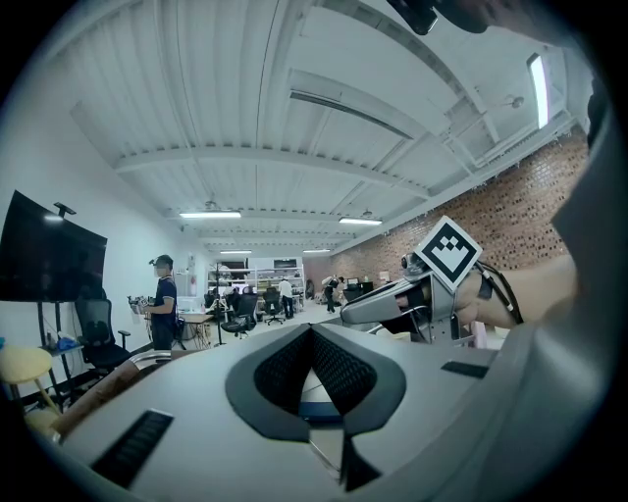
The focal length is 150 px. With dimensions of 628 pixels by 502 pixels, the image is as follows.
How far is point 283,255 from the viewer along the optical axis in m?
4.714

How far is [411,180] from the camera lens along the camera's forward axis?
258.6cm

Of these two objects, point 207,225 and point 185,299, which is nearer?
point 185,299

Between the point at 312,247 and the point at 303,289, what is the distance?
4.581 feet

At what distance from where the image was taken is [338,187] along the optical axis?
273.0cm

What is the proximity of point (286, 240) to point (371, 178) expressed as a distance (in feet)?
10.285

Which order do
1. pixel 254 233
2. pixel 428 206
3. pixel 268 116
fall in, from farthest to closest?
1. pixel 254 233
2. pixel 428 206
3. pixel 268 116

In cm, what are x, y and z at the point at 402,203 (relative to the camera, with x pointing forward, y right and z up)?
(342.8, 231.9, 124.2)

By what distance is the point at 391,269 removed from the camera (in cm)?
403.9

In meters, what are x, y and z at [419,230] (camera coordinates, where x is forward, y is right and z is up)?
(3.401, 2.780, 0.529)

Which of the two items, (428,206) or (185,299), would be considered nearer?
(185,299)

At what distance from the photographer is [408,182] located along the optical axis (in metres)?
2.668

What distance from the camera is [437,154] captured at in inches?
69.47

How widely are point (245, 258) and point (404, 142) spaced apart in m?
4.997

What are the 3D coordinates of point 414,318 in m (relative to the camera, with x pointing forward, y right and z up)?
(0.161, 0.130, -0.087)

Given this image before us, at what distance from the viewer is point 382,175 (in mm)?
2362

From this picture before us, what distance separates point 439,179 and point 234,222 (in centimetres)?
500.1

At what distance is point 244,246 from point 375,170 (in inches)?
163.80

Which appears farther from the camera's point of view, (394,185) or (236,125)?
(394,185)

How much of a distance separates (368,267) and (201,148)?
491.5 cm

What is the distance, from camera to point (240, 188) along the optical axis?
2.406m

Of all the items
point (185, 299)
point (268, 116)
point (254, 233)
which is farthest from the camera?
point (254, 233)

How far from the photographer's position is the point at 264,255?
4621mm
